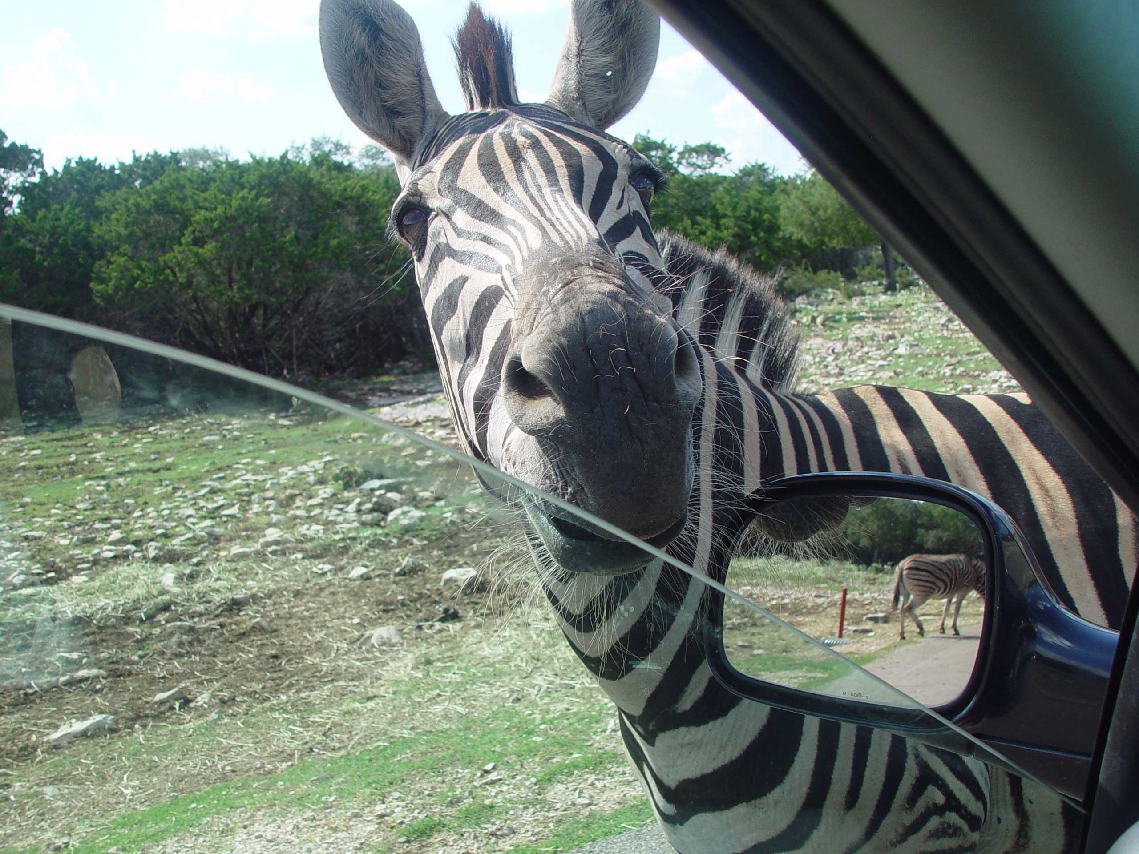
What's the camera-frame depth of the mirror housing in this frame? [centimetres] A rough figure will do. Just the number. 51
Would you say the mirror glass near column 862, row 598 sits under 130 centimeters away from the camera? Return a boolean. true
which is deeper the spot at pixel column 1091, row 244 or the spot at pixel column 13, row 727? spot at pixel column 1091, row 244
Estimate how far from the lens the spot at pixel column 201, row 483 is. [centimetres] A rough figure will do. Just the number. 36
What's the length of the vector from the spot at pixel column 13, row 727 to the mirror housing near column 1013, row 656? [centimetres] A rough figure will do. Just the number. 49
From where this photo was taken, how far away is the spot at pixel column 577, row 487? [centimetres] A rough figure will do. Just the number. 75
